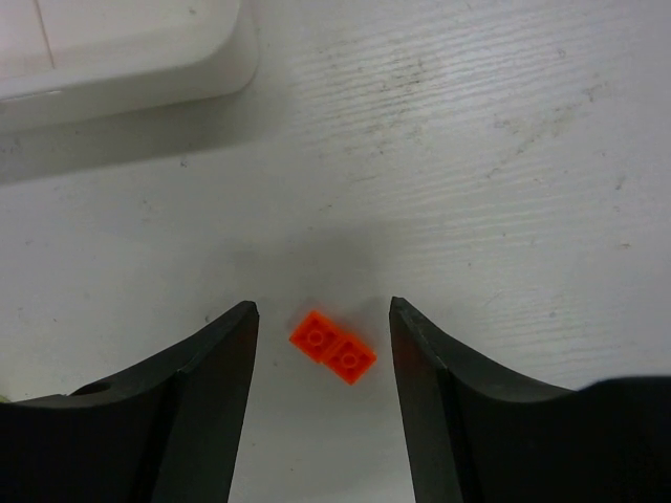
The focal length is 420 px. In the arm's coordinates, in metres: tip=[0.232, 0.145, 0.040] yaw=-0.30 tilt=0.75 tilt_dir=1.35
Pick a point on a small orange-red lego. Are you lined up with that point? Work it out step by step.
Small orange-red lego: at (333, 348)
Where the gripper would land, going straight down: (328, 296)
Offset right in the picture ≈ 0.002 m
Offset up in the picture ≈ -0.021 m
Picture right, in the arm's axes = (cos(yaw), sin(yaw)) = (cos(-0.30), sin(-0.30)) = (0.955, -0.296)
Picture up, in the arm's axes = (-sin(yaw), cos(yaw)) = (0.296, 0.955)
Move = offset right × picture right + offset up × picture up = 0.002 × (0.955, -0.296) + (-0.021) × (0.296, 0.955) = (-0.004, -0.021) m
New position = tip + move = (0.232, 0.145) + (-0.004, -0.021) = (0.228, 0.124) m
Length of the move = √((-0.004)² + (-0.021)²) = 0.021 m
Lined up (within 0.02 m)? 0.021 ≥ 0.02, so no
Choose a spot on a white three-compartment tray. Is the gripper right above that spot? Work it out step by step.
White three-compartment tray: at (99, 51)
Where the gripper would land, going straight down: (328, 296)
Offset right in the picture ≈ -0.083 m
Offset up in the picture ≈ 0.096 m
Picture right, in the arm's axes = (cos(yaw), sin(yaw)) = (cos(-0.30), sin(-0.30)) = (0.955, -0.296)
Picture up, in the arm's axes = (-sin(yaw), cos(yaw)) = (0.296, 0.955)
Move = offset right × picture right + offset up × picture up = -0.083 × (0.955, -0.296) + 0.096 × (0.296, 0.955) = (-0.051, 0.116) m
New position = tip + move = (0.232, 0.145) + (-0.051, 0.116) = (0.181, 0.261) m
Length of the move = √((-0.051)² + 0.116²) = 0.127 m
Lined up (within 0.02 m)? 0.127 ≥ 0.02, so no
